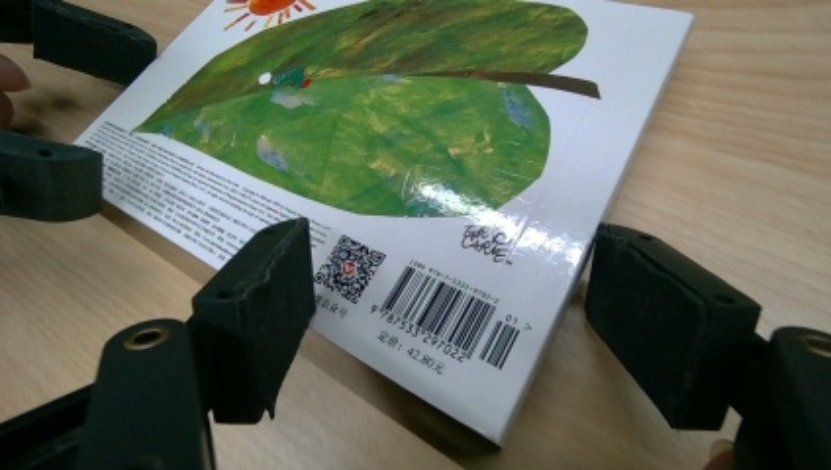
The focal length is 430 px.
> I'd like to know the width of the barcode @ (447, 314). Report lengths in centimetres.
roughly 1.1 centimetres
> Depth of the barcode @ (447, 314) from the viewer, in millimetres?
Maybe 90 millimetres.
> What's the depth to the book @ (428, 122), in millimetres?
115 millimetres or so.
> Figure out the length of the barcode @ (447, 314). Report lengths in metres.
About 0.021 metres.
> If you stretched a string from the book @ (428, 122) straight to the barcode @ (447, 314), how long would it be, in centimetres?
5.3 centimetres
